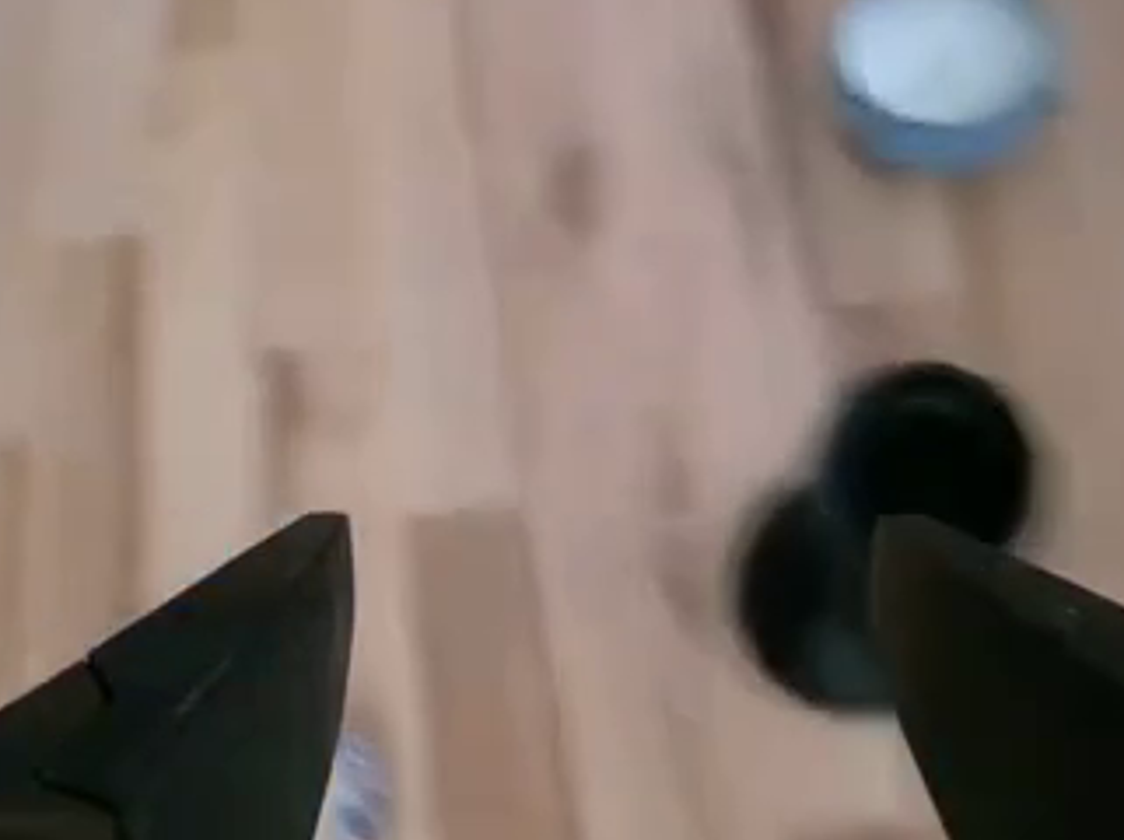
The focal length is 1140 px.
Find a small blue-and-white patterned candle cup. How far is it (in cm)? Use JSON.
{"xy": [943, 29], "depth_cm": 33.6}
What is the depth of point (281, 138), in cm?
41.3
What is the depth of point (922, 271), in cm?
34.8
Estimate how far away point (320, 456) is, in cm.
37.3
